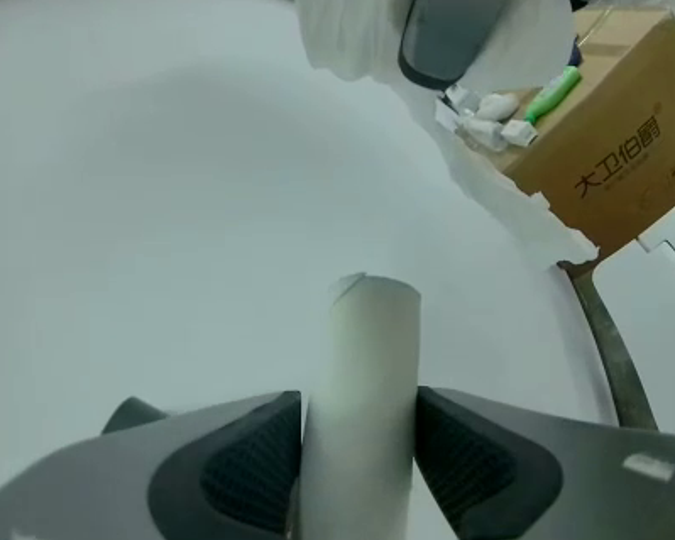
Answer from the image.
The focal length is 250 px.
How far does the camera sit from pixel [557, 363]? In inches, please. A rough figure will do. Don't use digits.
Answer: Fifteen inches
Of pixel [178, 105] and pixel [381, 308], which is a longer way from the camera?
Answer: Pixel [178, 105]
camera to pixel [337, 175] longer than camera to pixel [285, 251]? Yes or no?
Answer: Yes
